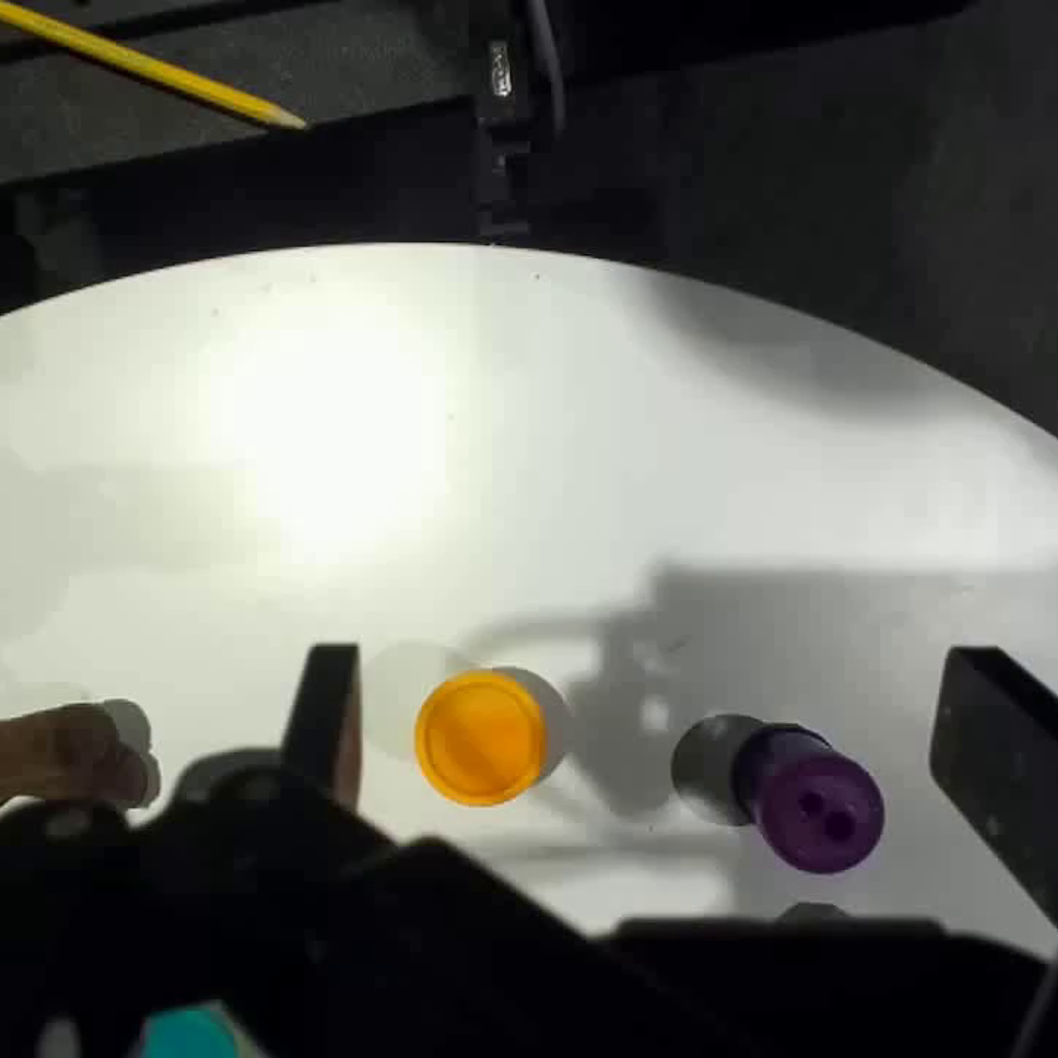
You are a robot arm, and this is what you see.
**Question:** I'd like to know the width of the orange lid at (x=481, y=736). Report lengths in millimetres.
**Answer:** 48 mm

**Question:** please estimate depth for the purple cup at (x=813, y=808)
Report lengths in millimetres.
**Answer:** 402 mm

